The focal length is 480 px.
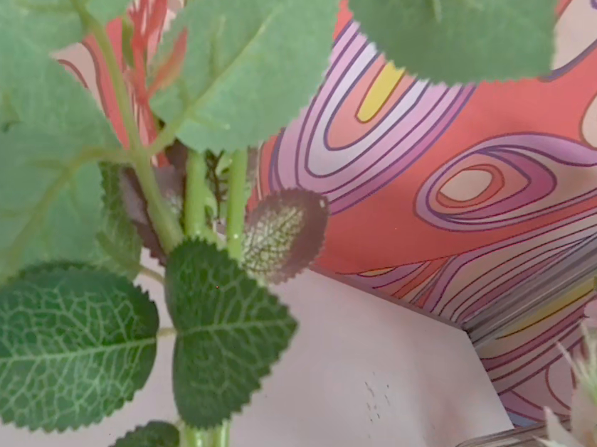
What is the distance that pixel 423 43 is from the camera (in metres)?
0.087

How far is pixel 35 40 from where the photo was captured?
0.079 meters

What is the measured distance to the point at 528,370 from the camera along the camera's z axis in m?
0.827

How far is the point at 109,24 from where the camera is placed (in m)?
0.089

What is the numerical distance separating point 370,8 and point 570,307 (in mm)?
836

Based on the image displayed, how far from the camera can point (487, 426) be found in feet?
2.270

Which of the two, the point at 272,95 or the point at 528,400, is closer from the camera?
the point at 272,95

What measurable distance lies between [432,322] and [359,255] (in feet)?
0.558

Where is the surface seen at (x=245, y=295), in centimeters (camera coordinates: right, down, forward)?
(-0.8, 1.0, 7.0)

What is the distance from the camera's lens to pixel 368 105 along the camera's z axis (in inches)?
22.19

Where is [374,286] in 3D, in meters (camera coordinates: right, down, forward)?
(0.108, 0.094, 0.770)

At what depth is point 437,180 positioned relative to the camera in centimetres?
66.1

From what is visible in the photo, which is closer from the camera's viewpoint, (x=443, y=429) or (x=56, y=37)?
(x=56, y=37)

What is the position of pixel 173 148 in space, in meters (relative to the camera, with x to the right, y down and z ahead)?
(-0.024, -0.013, 0.087)

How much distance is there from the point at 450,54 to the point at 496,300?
33.08 inches

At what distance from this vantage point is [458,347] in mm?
793

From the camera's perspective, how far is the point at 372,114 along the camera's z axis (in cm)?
57.0

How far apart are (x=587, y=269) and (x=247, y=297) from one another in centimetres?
84.7

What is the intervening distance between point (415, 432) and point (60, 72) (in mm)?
579

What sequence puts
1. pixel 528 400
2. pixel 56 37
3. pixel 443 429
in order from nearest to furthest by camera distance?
1. pixel 56 37
2. pixel 443 429
3. pixel 528 400

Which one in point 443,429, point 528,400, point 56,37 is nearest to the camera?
point 56,37

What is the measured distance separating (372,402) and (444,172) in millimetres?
283
